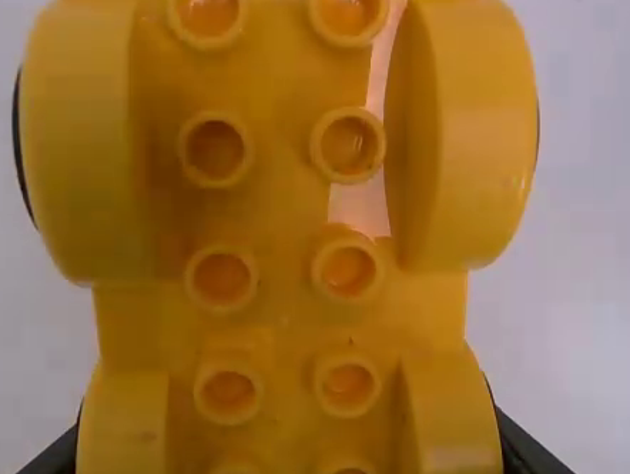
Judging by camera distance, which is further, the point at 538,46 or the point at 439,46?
the point at 538,46

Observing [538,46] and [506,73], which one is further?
[538,46]

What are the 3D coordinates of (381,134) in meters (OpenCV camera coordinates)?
(0.008, -0.012, 0.068)

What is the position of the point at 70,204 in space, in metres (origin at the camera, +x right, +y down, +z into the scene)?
(-0.027, -0.004, 0.061)

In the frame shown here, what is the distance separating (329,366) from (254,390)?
11mm

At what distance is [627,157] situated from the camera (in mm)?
202

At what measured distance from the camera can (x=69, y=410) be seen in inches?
7.97

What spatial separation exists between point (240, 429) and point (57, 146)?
0.044 m

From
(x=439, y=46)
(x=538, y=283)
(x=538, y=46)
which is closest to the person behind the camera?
(x=439, y=46)

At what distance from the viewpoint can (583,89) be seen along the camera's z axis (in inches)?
7.64

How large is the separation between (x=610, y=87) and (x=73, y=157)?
0.627ft

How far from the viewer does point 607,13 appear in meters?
0.188

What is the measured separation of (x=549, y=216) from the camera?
204 mm

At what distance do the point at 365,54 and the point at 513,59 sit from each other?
17 mm

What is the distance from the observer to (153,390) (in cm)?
7.2

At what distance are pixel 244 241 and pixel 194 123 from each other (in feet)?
0.054

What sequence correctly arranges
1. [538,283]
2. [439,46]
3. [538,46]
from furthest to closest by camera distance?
[538,283]
[538,46]
[439,46]

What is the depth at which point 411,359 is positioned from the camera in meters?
0.078

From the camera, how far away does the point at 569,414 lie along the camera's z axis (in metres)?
0.227

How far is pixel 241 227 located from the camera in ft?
0.235

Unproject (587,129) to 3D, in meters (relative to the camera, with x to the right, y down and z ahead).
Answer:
(0.095, -0.037, 0.198)

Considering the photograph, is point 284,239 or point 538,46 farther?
point 538,46
